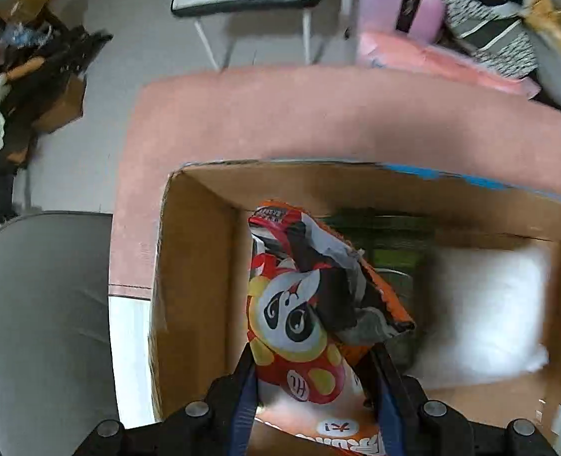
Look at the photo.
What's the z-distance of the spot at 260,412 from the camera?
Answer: 96 mm
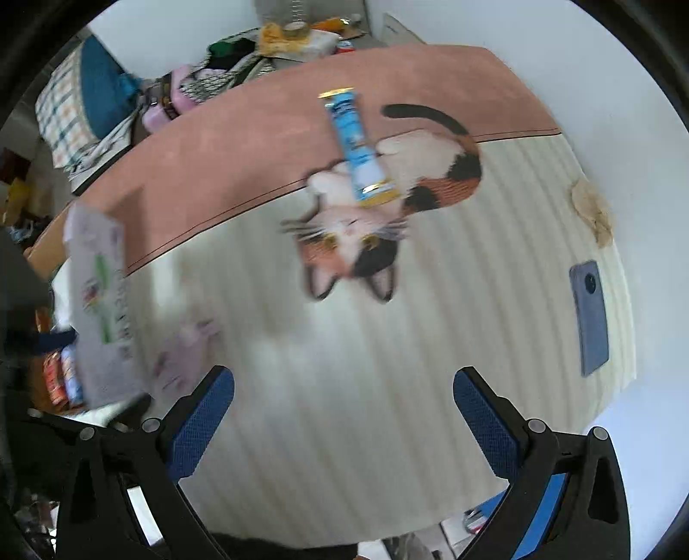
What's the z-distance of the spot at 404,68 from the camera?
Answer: 295 mm
